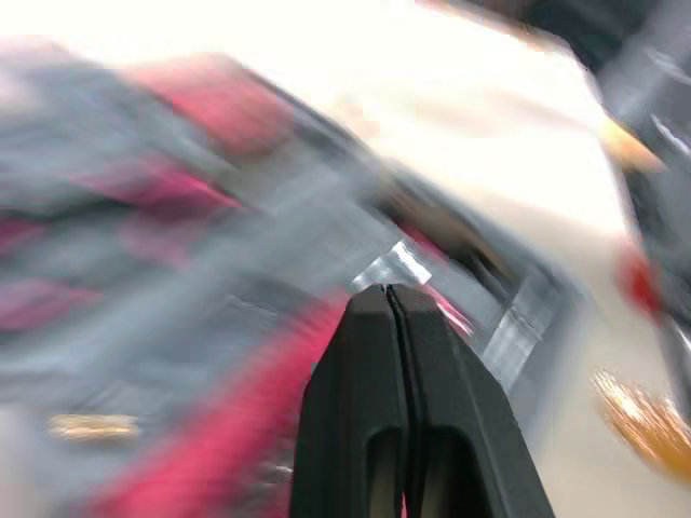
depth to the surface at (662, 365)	21 centimeters
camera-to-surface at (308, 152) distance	23 centimeters
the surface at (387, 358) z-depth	7 centimeters
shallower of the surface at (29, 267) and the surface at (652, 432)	the surface at (29, 267)
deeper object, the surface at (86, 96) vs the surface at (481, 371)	the surface at (86, 96)
